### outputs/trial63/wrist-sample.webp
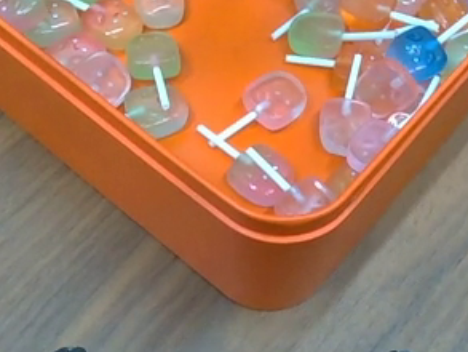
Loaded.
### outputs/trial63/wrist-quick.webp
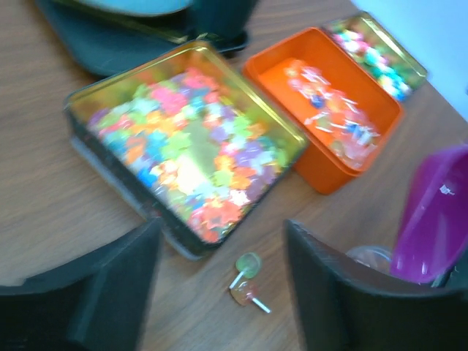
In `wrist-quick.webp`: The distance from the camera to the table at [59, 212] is twenty-three centimetres.
